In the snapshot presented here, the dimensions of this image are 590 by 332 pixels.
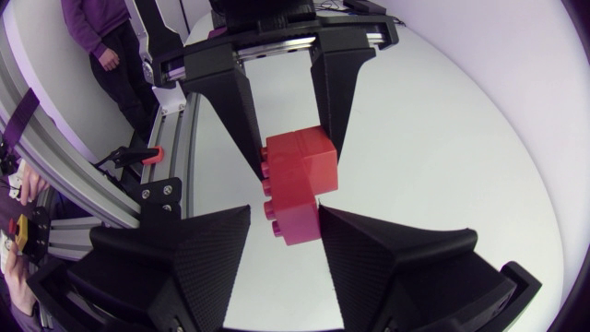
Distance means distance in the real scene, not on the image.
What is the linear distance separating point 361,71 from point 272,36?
17.42 inches

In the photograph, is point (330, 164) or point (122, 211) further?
point (122, 211)

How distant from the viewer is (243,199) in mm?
292

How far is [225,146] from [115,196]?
0.720ft

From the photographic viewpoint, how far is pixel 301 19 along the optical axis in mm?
96

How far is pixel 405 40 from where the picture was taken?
2.049ft

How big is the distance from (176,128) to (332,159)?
1.021 feet

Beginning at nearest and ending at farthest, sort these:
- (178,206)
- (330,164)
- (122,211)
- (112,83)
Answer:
(330,164) < (122,211) < (178,206) < (112,83)

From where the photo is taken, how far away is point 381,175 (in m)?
0.302

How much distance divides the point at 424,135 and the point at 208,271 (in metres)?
0.414

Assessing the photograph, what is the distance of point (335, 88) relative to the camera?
107mm

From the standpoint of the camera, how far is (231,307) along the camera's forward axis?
0.203m

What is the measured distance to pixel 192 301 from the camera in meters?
0.053

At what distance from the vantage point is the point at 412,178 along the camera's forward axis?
294 millimetres

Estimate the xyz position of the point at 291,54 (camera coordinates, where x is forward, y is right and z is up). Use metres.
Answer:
(0.532, 0.012, 0.277)

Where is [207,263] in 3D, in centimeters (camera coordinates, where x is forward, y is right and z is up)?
(6.9, -3.0, -4.1)

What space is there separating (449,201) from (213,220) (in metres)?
0.349

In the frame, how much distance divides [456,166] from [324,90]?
354 millimetres

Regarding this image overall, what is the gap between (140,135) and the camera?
1153mm

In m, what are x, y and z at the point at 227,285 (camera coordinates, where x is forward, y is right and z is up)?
(0.088, -0.030, -0.066)

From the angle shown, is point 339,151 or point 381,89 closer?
point 339,151

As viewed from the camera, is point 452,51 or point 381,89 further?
point 452,51

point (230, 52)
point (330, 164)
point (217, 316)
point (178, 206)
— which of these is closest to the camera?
point (217, 316)
